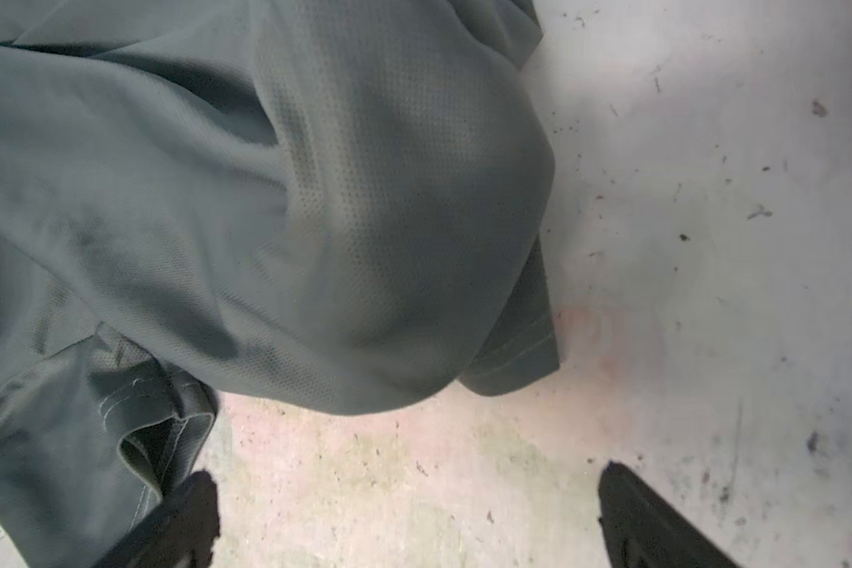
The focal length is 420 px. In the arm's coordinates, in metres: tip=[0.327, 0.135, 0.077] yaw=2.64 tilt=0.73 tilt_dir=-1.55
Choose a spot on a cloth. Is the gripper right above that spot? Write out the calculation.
Cloth: at (207, 111)
Spot straight below the gripper: (469, 421)
Gap right in the picture: about -0.112 m
Gap up in the picture: about 0.122 m
Picture right, in the arm's axes = (cos(yaw), sin(yaw)) = (cos(2.64), sin(2.64)) = (-0.877, 0.481)
Picture up, in the arm's axes = (-sin(yaw), cos(yaw)) = (-0.481, -0.877)
Move = gap right * picture right + gap up * picture up = -0.112 * (-0.877, 0.481) + 0.122 * (-0.481, -0.877) = (0.040, -0.161) m
New position = tip + move = (0.327, 0.135) + (0.040, -0.161) = (0.367, -0.026) m
Distance to move = sqrt(0.040^2 + (-0.161)^2) = 0.166 m
Lined up (within 0.02 m)? 0.166 >= 0.02, so no
